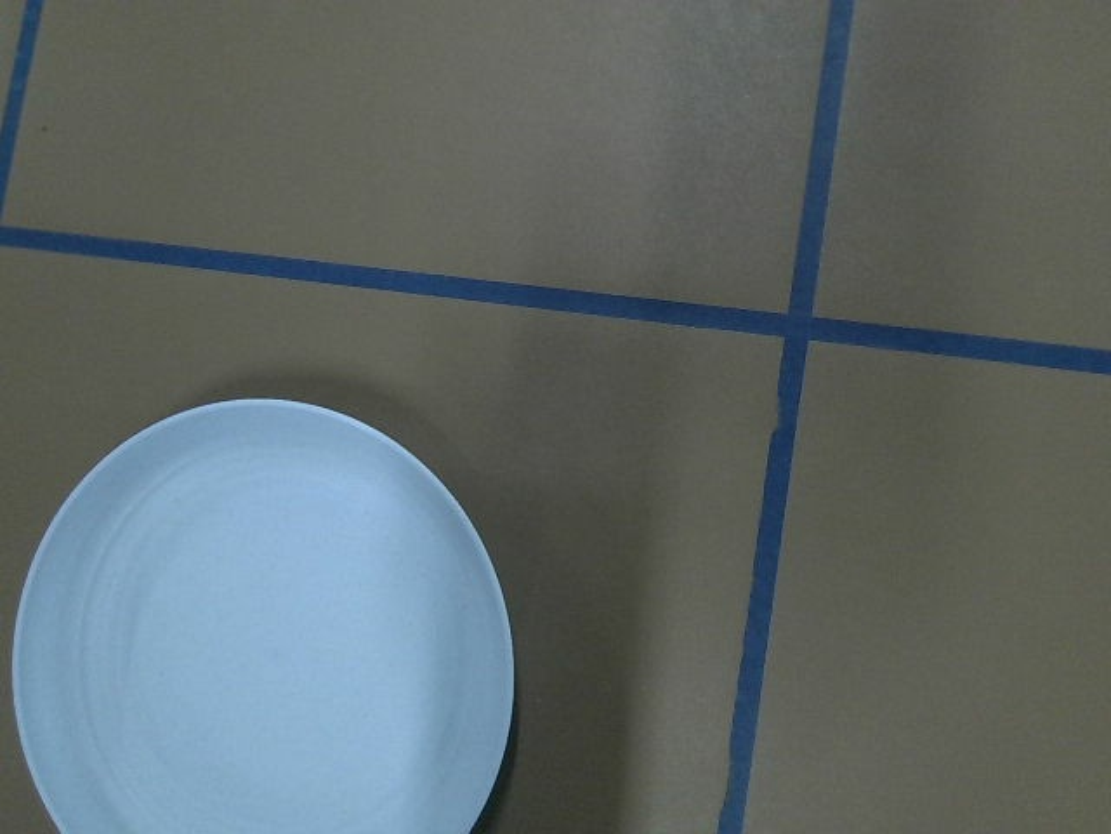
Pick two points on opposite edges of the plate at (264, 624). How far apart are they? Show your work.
True span ≈ 22.5 cm
Opposite edges: (18, 616), (506, 616)
Apparent span = 506 - 18 = 488 px
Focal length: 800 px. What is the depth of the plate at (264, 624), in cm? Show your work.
Depth = focal length * true span / apparent span = 800 * 22.5 / 488 = 36.9 cm
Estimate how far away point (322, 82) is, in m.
0.387
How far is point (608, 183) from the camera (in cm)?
36.6
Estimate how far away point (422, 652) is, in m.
0.357
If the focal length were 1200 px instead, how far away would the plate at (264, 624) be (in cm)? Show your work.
Depth = focal length * true span / apparent span = 1200 * 22.5 / 488 = 55.3 cm
